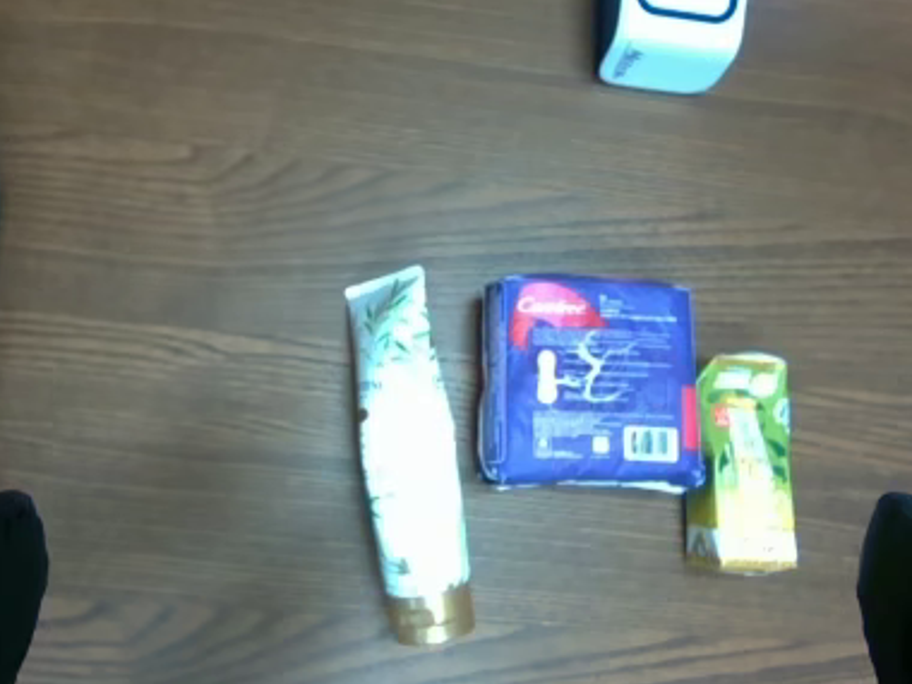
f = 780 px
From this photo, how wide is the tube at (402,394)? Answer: 5.3 cm.
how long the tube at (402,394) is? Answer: 21.1 cm.
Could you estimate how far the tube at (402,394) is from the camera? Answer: 44.8 cm.
